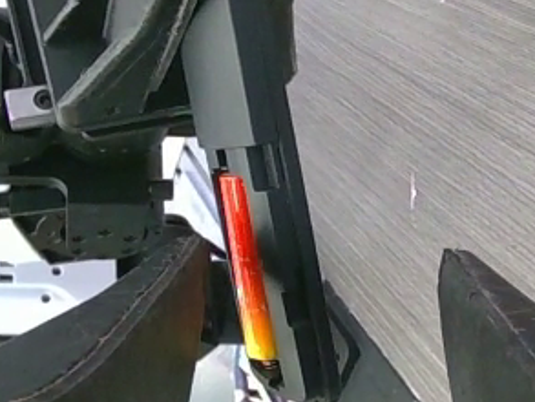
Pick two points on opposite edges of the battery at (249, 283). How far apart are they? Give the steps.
True size ≈ 4.6 cm
Endpoints: (230, 174), (267, 383)
Size in the image = √((267 - 230)² + (383 - 174)²) = 212 px
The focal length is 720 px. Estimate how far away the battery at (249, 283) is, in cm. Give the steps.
Depth = focal length × true size / size in the image = 720 × 4.6 / 212 = 15.6 cm
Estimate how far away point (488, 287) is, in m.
0.11
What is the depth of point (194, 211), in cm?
75.3
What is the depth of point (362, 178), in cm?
50.8
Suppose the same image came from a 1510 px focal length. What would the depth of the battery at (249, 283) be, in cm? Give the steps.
Depth = focal length × true size / size in the image = 1510 × 4.6 / 212 = 32.8 cm
